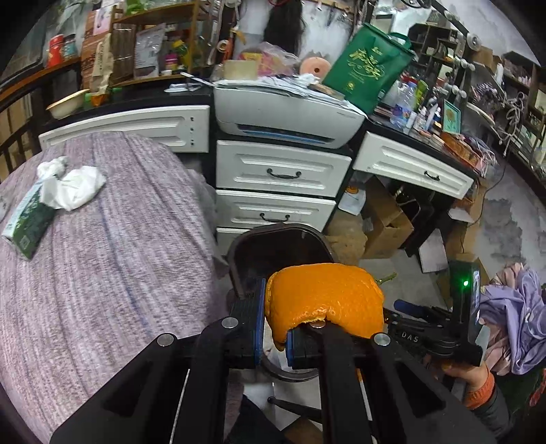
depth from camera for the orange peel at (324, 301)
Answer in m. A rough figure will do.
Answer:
around 0.08 m
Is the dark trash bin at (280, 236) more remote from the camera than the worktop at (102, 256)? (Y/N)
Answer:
Y
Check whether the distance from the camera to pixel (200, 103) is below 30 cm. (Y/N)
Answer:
N
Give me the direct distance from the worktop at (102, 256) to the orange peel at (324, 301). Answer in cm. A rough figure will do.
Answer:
around 20 cm
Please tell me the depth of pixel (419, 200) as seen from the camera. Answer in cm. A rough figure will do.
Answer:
around 98 cm
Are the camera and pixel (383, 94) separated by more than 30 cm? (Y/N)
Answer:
Y
